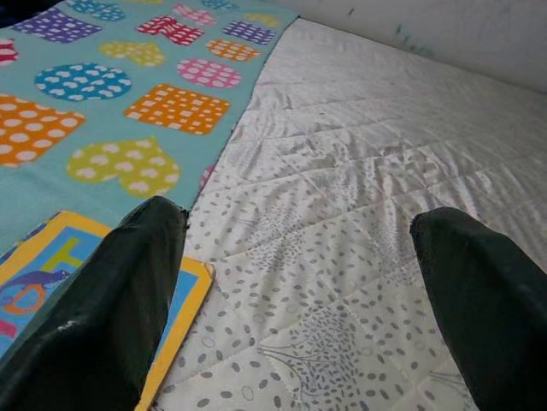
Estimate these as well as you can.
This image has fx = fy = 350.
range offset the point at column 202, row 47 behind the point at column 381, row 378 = 50.4 cm.
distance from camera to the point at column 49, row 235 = 31.8 cm.
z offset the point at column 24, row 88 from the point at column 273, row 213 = 8.3 cm.
